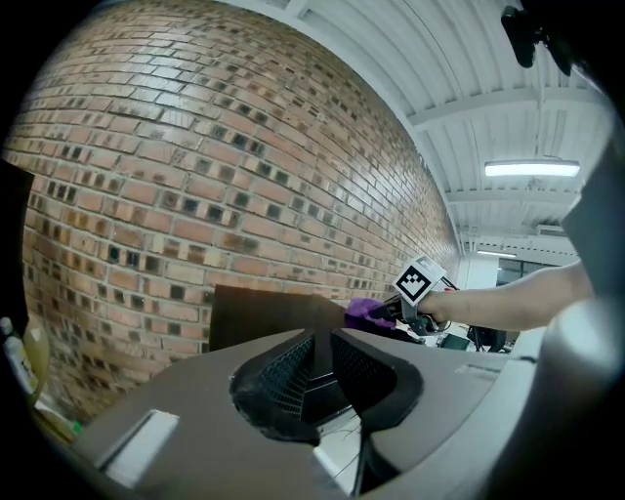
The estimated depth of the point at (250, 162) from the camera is 39.5 cm.
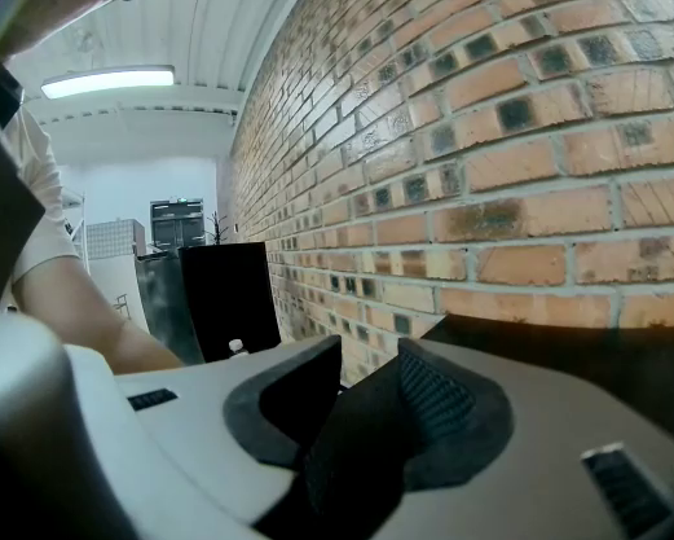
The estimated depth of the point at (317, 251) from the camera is 58.1 cm.
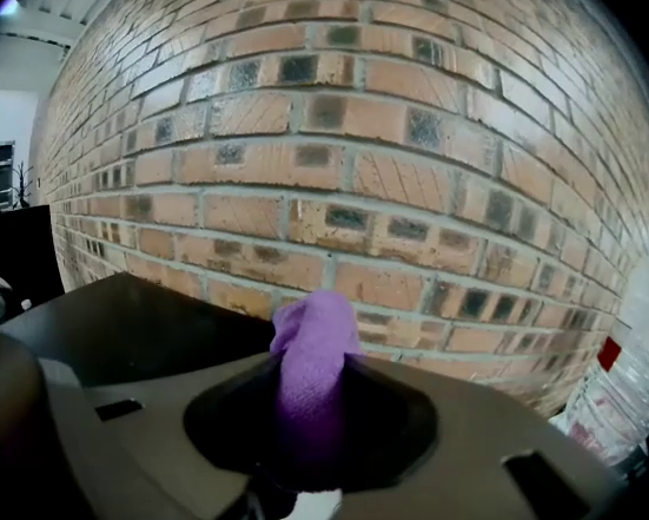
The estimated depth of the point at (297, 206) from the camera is 19.3 cm.
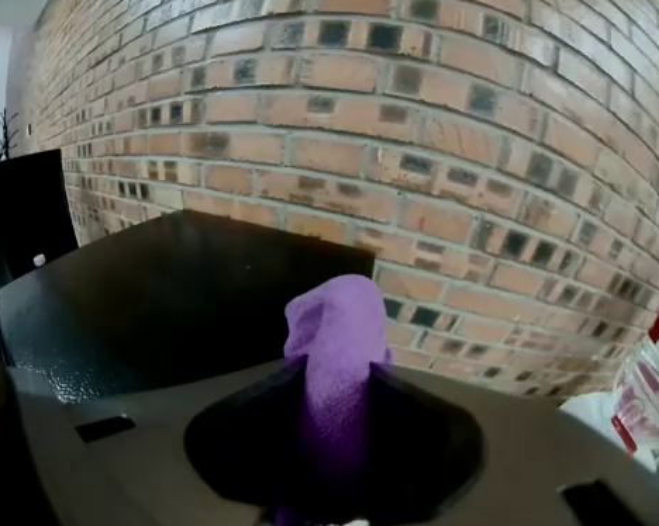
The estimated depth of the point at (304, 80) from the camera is 24.8 cm.
